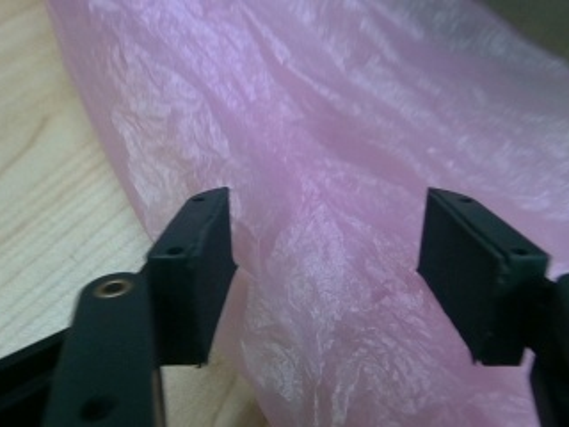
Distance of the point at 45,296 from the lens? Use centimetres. 11.6cm.
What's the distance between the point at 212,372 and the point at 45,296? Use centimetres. 5.6cm.
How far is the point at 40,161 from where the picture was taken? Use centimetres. 13.7cm.
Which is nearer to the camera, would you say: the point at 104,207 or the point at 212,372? The point at 212,372.
